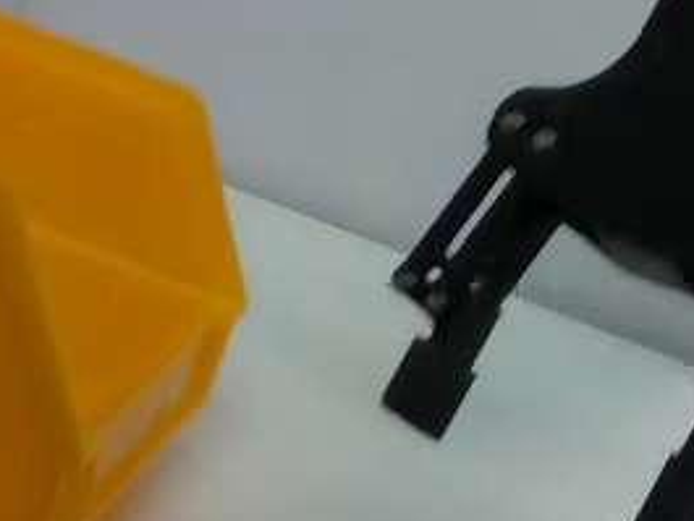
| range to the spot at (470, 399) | 0.665 metres |
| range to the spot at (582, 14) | 0.785 metres |
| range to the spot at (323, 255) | 0.777 metres |
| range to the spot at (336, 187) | 0.833 metres |
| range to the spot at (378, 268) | 0.787 metres |
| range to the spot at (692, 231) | 0.361 metres |
